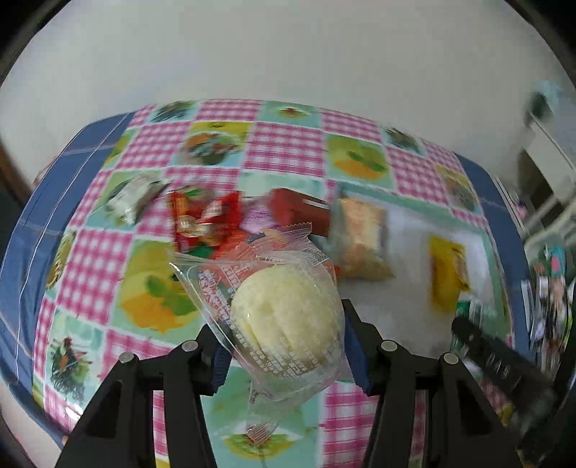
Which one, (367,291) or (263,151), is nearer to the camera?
(367,291)

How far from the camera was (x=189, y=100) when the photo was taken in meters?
0.371

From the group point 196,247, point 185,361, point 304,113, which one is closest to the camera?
point 185,361

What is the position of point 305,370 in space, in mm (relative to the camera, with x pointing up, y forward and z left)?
(-56, 90, -9)

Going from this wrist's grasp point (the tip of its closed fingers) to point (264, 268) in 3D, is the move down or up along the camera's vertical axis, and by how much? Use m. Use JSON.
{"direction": "up", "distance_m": 0.025}

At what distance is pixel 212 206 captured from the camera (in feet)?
0.688

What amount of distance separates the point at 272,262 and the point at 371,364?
6.3cm

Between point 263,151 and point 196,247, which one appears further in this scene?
point 263,151

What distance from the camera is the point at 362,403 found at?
17.4 centimetres

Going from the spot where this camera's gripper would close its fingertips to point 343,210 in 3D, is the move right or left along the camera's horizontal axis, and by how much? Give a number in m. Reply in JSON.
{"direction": "right", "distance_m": 0.067}

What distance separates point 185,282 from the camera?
9.4cm

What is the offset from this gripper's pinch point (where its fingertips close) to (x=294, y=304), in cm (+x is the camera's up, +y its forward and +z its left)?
(1.0, -3.6, -0.3)

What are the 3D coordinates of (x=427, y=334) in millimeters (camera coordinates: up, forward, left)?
(-105, 213, -170)

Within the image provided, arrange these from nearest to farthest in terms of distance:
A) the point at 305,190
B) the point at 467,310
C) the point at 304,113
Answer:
the point at 467,310 → the point at 305,190 → the point at 304,113

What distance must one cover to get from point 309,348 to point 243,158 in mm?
297

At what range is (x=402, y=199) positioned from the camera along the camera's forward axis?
27.6cm

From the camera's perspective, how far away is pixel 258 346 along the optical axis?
87 mm

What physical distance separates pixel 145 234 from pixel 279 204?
0.177m

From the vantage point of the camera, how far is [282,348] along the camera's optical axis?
8.7cm

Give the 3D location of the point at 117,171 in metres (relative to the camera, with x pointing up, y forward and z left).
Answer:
(0.133, 0.288, 0.300)

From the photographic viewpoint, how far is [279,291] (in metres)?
0.095

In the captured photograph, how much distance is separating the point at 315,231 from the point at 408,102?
0.403m

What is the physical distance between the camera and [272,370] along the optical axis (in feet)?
0.287

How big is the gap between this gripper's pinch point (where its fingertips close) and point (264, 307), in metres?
0.042

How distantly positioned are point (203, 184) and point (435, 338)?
369 mm

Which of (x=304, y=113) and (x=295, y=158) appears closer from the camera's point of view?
(x=295, y=158)

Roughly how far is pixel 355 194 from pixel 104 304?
35.3 centimetres
